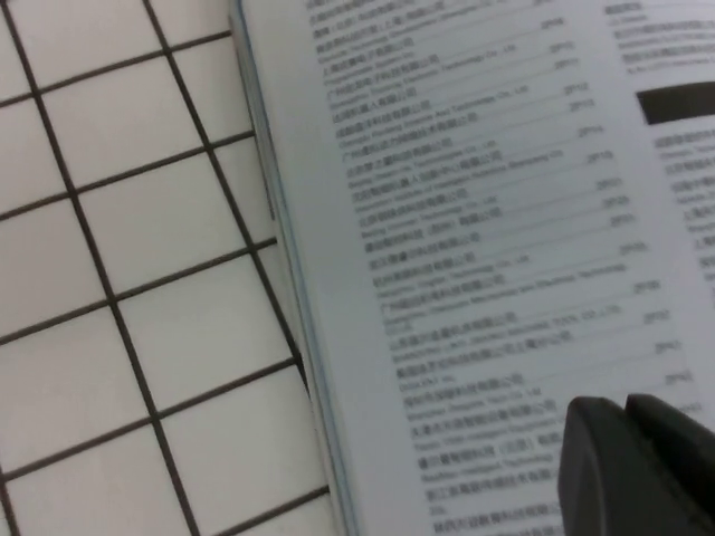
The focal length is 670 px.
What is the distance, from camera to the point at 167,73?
0.907 feet

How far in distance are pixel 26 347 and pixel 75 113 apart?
0.094 m

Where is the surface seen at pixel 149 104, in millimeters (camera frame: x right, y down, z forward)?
(-82, -69, 272)

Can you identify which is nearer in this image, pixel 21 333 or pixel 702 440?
pixel 702 440

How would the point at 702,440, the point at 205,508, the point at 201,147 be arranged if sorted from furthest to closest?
the point at 201,147
the point at 205,508
the point at 702,440

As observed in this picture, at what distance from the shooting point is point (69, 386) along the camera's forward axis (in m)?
0.237

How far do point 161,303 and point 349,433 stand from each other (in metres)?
0.084

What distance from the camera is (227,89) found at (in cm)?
27.8

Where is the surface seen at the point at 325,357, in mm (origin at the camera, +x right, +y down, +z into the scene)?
(-10, 29, 242)

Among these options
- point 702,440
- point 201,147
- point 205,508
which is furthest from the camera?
point 201,147

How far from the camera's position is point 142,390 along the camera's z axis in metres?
0.238

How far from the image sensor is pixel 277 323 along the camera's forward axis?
0.250m

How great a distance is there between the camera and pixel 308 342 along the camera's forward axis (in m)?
0.244

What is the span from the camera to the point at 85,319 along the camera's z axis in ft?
0.801

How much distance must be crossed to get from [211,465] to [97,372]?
2.05 inches

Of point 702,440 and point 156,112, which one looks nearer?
point 702,440

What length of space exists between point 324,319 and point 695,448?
0.163 metres

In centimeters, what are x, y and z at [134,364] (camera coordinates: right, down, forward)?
(-7.8, 3.1, 24.1)

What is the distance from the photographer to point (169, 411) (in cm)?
23.7

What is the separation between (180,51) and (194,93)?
0.78 inches

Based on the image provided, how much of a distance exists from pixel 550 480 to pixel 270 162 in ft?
0.503

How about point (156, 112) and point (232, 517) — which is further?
point (156, 112)

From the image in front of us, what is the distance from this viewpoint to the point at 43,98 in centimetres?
26.8
